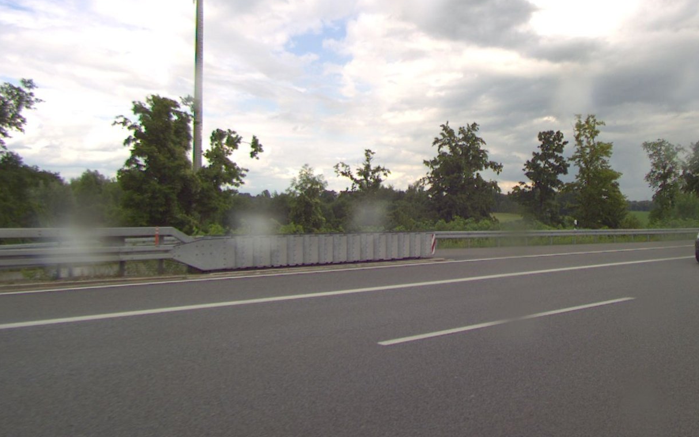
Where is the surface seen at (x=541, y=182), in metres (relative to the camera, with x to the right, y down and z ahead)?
(14.72, -2.68, 42.81)

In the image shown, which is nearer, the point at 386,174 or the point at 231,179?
the point at 231,179

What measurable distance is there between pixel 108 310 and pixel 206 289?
2.44 meters

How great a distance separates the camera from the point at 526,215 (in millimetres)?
42432

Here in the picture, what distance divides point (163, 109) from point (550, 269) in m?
21.2

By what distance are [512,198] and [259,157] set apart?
70.2ft

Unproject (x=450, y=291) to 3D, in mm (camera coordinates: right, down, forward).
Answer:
(1971, 1356, 10941)

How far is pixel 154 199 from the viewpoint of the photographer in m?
30.3

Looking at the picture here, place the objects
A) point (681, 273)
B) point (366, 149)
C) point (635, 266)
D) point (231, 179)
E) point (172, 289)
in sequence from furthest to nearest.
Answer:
point (366, 149) > point (231, 179) > point (635, 266) > point (681, 273) > point (172, 289)

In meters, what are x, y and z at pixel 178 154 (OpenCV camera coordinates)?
(-8.65, -3.13, 30.02)

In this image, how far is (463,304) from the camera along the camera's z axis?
9.32 m

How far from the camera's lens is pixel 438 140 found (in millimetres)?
37935

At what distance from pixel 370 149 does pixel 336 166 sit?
2.46 metres

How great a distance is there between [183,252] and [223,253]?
3.29ft

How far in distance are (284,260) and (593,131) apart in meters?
37.7

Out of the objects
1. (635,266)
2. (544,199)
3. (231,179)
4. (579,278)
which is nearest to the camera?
(579,278)

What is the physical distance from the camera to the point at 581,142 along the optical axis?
4549 centimetres

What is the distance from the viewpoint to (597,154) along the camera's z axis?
4541cm

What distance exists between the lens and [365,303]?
9.53m

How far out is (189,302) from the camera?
981cm

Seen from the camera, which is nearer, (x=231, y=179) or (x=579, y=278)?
(x=579, y=278)

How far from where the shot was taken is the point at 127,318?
846cm

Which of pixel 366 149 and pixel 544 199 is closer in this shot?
pixel 366 149
